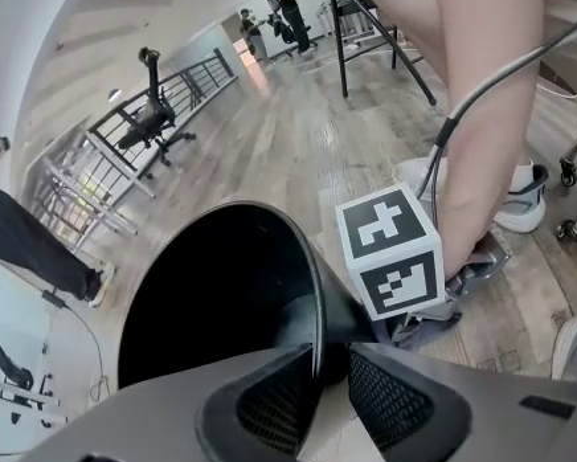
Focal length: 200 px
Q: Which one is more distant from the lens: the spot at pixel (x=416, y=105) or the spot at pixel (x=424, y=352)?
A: spot at pixel (x=416, y=105)
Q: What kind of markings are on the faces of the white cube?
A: The cube's faces have black squares with blocky white patterns inside them.
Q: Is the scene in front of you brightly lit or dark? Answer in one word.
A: Bright
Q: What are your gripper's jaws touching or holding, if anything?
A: The jaws are at the rim of a black, round, open container, and appear to be gripping it.
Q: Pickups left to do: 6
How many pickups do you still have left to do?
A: 6 pickups
